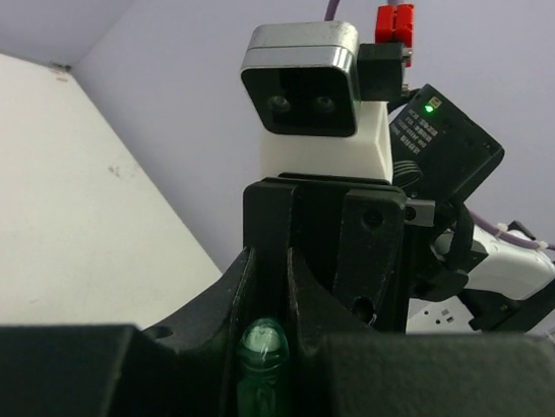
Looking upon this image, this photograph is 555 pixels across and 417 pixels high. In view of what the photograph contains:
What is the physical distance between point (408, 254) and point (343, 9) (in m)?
0.692

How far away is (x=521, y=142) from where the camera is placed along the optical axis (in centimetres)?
68.0

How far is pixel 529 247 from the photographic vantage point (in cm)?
37.6

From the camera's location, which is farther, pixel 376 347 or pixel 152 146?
pixel 152 146

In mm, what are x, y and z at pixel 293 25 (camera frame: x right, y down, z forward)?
(6, -67, 144)

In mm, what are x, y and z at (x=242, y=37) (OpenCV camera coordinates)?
(-70, -344, 798)

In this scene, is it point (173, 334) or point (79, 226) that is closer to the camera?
point (173, 334)

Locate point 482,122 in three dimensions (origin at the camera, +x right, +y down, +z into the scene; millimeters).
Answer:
(366, -154, 694)

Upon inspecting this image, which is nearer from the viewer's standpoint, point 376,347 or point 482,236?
point 376,347

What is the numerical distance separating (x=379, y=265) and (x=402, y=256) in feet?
0.071

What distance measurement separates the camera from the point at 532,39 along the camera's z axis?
0.660 meters

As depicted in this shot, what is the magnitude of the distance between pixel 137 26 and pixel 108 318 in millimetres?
636

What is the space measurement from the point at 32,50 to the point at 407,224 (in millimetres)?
868

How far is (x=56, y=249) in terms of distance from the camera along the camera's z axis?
497 mm

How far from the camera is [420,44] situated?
0.700 metres

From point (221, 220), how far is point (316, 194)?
700 millimetres

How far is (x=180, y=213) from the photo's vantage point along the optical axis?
86.2 cm

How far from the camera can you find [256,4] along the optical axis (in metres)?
0.785

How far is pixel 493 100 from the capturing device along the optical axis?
68.3 centimetres

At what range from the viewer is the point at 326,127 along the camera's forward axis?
16.3 centimetres

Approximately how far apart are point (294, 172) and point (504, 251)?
26.0cm

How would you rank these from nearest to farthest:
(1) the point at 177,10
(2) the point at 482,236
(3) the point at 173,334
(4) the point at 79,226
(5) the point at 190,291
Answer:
(3) the point at 173,334, (2) the point at 482,236, (4) the point at 79,226, (5) the point at 190,291, (1) the point at 177,10

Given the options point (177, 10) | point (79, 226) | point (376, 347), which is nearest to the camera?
point (376, 347)
